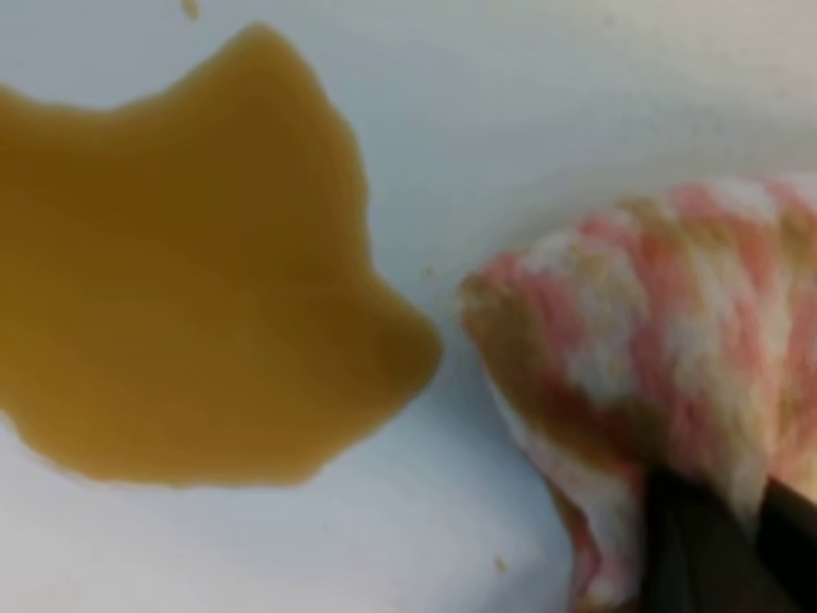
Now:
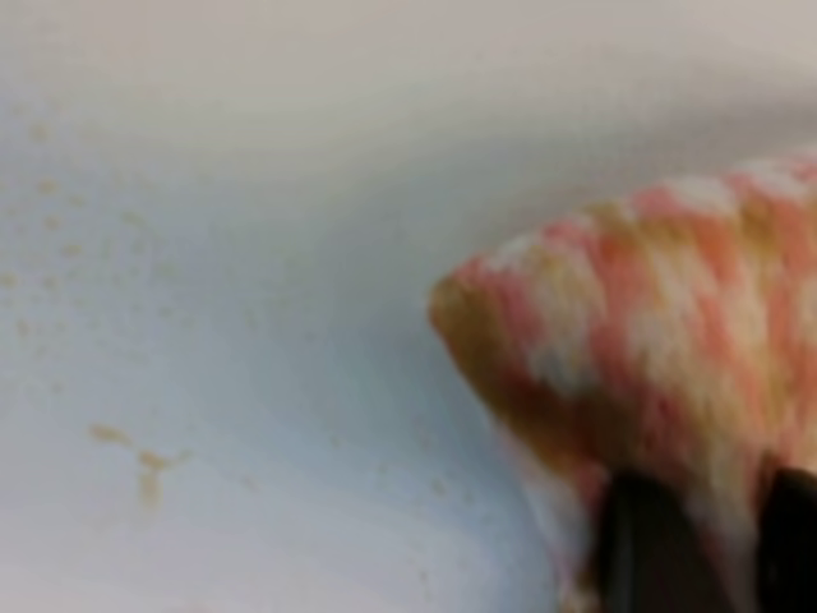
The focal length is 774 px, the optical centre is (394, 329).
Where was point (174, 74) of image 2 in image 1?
out of view
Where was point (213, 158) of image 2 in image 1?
out of view
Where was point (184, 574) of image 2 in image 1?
out of view
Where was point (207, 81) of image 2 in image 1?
out of view
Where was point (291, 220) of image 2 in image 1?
out of view
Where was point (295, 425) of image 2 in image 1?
out of view
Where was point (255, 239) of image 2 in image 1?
out of view
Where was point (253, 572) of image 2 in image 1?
out of view
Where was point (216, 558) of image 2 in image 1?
out of view
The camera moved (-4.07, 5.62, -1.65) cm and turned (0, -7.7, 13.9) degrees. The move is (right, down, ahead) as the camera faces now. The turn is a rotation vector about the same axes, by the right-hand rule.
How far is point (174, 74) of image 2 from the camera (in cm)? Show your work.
In image 1: out of view, so can't triangulate
Depth ≈ 14.7 cm
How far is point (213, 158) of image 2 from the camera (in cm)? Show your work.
In image 1: out of view, so can't triangulate
Depth ≈ 14.7 cm
